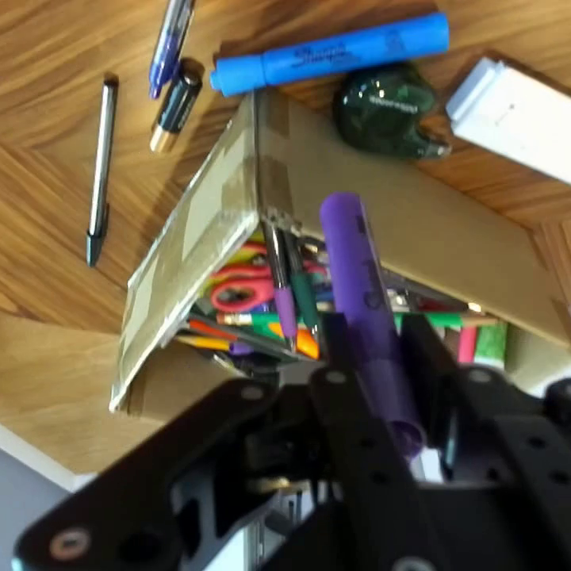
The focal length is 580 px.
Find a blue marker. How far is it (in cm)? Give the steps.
Pixel: (402, 40)
Opposite edges: (210, 82), (448, 30)
Size in the image = √((448 - 210)² + (82 - 30)²) = 244 px
Actual size ≈ 12.0 cm
Distance = focal length · actual size / size in the image = 580 · 12.0 / 244 = 28.5 cm
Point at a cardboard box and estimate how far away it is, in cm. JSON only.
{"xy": [282, 161], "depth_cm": 27.9}
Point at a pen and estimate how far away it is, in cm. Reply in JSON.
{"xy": [109, 92], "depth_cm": 31.1}
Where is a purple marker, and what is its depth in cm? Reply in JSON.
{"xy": [359, 292], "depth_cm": 17.6}
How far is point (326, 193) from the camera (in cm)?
28.4
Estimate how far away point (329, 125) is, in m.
0.33
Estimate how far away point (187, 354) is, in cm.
42.1
